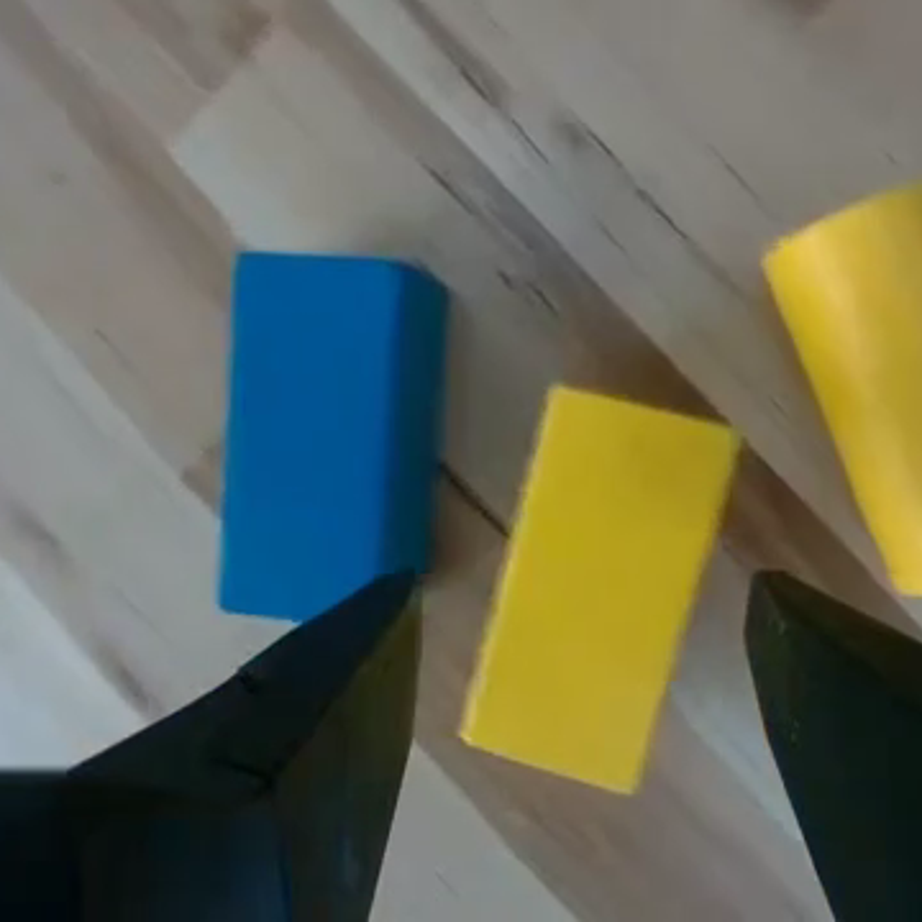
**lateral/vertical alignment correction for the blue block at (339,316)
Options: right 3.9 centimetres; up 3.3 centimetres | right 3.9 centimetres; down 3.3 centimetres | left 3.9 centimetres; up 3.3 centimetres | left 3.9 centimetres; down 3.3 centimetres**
left 3.9 centimetres; up 3.3 centimetres

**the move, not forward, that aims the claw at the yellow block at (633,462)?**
Right 0.6 centimetres; up 1.4 centimetres

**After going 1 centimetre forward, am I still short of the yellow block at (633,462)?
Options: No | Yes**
Yes

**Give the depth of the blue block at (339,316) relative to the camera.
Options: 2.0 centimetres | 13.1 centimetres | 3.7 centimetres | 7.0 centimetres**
13.1 centimetres

